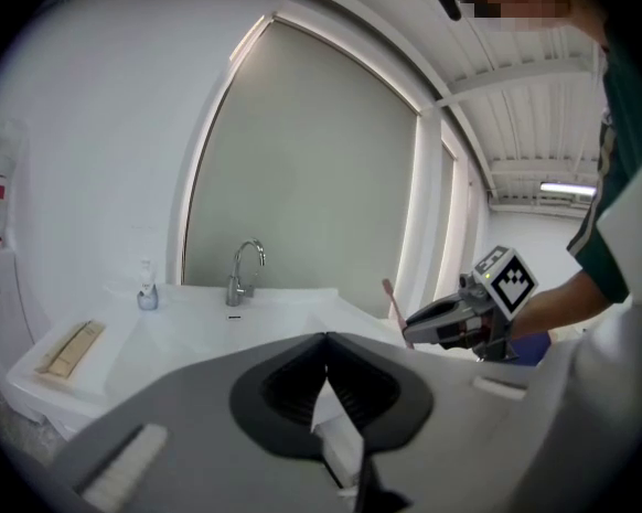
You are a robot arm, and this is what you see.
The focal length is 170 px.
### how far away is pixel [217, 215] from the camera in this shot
25.6 inches.

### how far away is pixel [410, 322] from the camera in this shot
8.9 inches.

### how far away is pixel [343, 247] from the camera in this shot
40.4 inches.

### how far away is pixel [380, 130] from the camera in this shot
40.4 inches.

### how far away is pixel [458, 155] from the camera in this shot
65.2 inches.

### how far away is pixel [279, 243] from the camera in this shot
32.0 inches.

